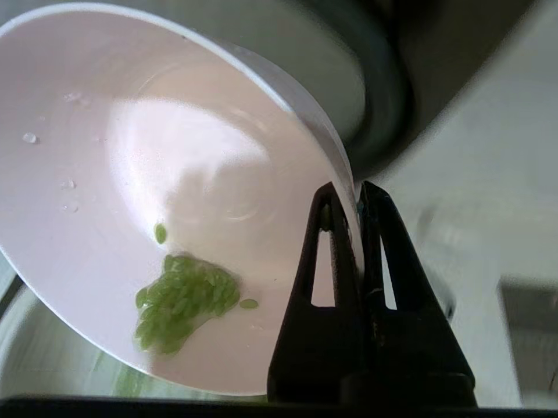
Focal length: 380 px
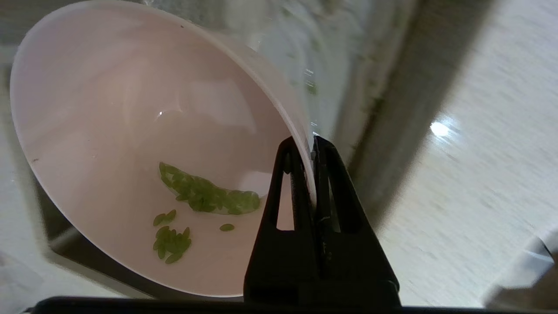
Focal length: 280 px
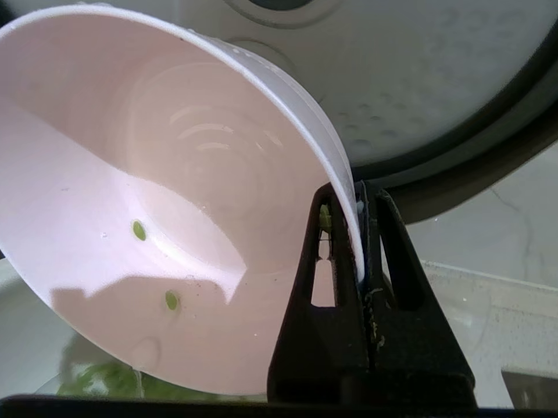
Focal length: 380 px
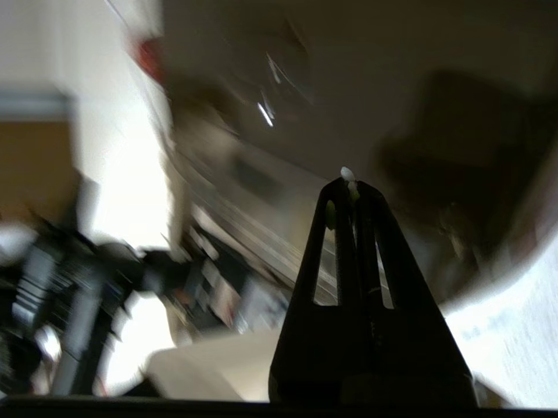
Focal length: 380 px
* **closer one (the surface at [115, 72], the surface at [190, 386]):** the surface at [190, 386]
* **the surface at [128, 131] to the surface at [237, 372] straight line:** 61 cm
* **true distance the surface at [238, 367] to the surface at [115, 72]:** 67 cm
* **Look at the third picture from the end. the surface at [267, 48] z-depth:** 39 cm
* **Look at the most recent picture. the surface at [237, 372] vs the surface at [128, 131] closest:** the surface at [237, 372]
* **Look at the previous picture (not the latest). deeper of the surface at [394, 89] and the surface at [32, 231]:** the surface at [394, 89]
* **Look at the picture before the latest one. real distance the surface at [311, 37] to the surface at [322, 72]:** 3 cm
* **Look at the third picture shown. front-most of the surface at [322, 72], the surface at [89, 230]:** the surface at [89, 230]
